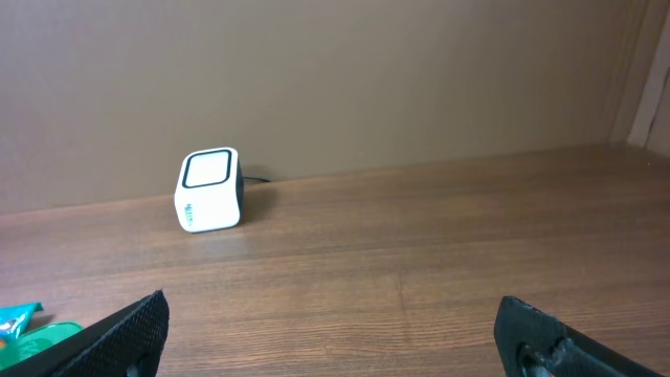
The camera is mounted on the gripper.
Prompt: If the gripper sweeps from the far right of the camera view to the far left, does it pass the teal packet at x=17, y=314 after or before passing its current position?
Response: after

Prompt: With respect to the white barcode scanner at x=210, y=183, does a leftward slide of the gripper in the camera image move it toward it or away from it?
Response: toward it

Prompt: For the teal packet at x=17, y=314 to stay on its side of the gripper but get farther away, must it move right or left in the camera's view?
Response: left

